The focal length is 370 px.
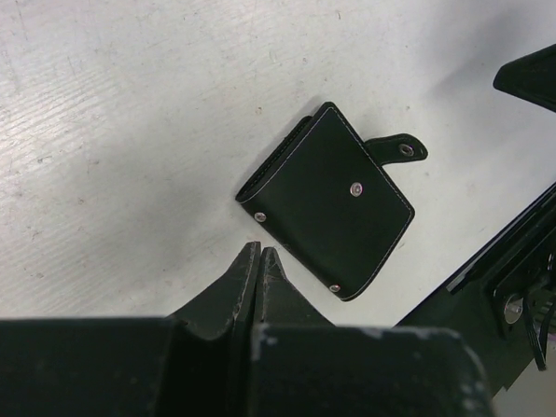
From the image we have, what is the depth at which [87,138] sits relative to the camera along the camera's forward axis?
17.3cm

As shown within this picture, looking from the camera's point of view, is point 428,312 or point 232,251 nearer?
point 232,251

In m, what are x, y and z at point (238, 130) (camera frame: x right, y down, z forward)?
(-0.022, -0.044, 0.207)

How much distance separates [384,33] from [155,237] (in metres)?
0.20

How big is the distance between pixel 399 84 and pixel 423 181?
0.242 feet

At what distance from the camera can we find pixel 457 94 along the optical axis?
0.28 m

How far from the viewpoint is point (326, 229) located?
22.3 centimetres

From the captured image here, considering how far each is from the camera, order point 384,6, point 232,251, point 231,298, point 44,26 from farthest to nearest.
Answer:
1. point 384,6
2. point 232,251
3. point 44,26
4. point 231,298

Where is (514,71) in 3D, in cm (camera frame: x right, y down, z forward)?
(12.6, -7.3, 19.5)

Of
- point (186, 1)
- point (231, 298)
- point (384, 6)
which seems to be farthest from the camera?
point (384, 6)

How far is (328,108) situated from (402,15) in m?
0.10

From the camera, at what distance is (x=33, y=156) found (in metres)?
0.16

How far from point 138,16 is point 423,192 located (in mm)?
222

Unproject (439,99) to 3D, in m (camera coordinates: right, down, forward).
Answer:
(0.121, -0.082, 0.275)

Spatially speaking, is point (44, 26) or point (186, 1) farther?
point (186, 1)

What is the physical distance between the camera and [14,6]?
0.15 meters

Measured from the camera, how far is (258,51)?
8.12 inches

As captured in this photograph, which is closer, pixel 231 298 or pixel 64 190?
pixel 231 298

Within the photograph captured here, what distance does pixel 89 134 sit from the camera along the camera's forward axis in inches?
6.81

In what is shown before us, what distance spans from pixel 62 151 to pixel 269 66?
0.12m

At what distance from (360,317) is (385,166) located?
0.363ft

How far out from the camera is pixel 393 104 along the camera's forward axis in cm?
25.5

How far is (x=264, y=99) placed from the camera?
211 mm
